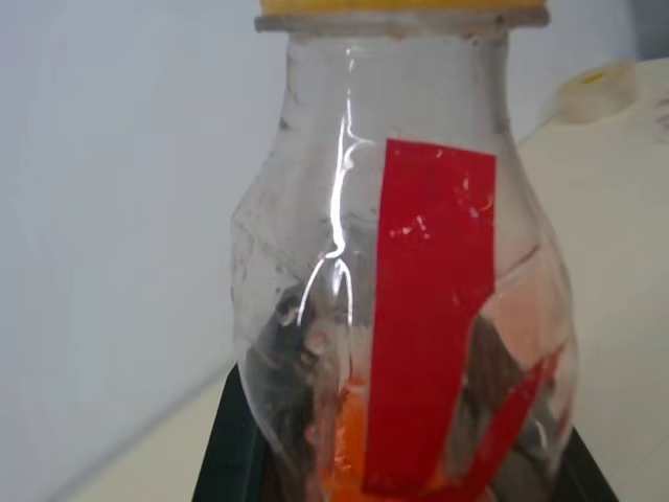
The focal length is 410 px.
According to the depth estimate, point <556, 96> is 0.660m from the camera.
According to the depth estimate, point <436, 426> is 0.063m from the camera.
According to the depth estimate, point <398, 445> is 0.063m from the camera.
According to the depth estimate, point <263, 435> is 0.064m from the camera.
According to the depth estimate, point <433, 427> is 0.063m from the camera.
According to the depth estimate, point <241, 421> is 0.066m from the camera.
